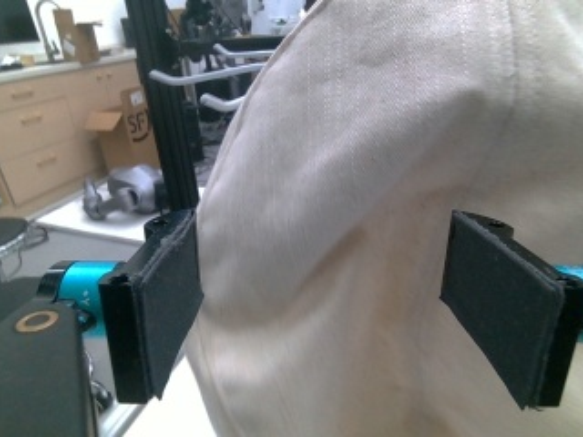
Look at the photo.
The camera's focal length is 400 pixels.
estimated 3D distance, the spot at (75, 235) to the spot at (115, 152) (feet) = 2.5
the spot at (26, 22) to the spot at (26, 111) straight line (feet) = 2.5
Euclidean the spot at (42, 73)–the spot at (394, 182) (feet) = 9.6
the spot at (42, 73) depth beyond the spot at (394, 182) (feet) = 7.5
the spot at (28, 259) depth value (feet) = 6.6
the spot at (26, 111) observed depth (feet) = 7.7
